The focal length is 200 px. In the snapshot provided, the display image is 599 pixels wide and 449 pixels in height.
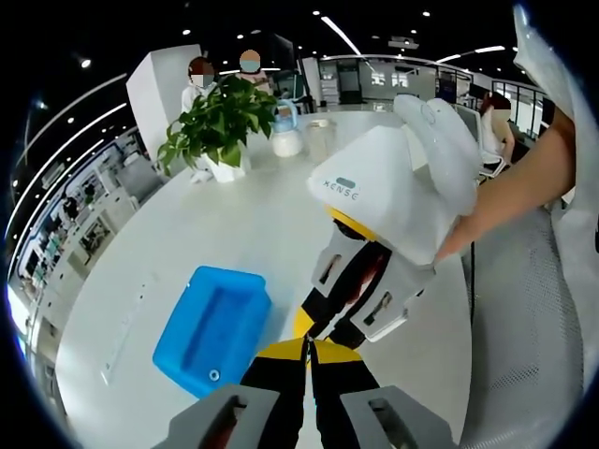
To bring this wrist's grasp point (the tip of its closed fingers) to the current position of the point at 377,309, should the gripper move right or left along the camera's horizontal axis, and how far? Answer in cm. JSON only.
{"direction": "right", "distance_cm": 4.4}

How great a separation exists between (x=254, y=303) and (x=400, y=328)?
184 mm

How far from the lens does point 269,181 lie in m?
0.53

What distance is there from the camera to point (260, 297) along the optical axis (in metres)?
0.24

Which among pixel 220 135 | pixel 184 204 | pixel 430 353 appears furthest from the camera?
pixel 184 204

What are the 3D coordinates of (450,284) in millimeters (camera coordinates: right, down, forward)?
(209, 66, 231)

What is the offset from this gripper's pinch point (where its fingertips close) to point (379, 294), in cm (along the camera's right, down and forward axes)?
(4.6, -2.1, 1.2)

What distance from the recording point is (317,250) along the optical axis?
0.32 metres

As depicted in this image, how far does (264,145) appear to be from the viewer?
0.81 meters

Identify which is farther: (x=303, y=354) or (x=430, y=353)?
(x=430, y=353)

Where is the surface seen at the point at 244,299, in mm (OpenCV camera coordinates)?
(-97, 90, 276)

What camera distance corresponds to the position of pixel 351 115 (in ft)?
3.46

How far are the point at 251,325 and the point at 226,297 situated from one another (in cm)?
8.7

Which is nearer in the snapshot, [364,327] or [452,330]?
[364,327]

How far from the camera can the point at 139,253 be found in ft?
1.39

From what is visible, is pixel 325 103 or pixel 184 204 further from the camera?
pixel 325 103

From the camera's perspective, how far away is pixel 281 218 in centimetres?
40.1

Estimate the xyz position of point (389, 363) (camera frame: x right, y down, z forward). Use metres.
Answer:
(0.094, 0.144, 0.183)

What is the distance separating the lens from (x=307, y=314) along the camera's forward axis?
0.16m

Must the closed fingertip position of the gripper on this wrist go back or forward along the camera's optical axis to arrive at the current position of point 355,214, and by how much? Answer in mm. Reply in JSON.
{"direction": "back", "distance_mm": 34}

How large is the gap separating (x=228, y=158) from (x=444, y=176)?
53.0 centimetres

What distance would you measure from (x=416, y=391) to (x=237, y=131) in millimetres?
641

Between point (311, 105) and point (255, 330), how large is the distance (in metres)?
1.92

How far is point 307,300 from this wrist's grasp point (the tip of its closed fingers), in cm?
5.0

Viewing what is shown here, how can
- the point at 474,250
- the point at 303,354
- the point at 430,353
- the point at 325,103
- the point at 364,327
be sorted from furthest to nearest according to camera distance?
the point at 325,103 > the point at 474,250 > the point at 430,353 > the point at 364,327 > the point at 303,354

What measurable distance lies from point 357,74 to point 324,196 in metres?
5.79

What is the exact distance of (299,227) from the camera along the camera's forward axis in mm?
371
